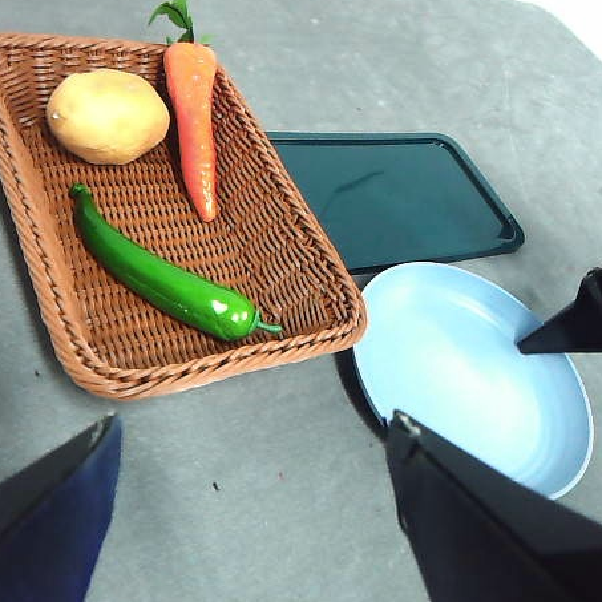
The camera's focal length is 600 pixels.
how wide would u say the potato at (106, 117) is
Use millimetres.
84 mm
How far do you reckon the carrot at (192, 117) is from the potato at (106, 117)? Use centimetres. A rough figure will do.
7 cm
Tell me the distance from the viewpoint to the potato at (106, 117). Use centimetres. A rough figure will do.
40 cm
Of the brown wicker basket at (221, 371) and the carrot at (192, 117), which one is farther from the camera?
the carrot
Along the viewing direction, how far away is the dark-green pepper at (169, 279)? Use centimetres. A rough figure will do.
37 cm
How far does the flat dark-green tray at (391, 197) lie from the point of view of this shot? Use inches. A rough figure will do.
22 in
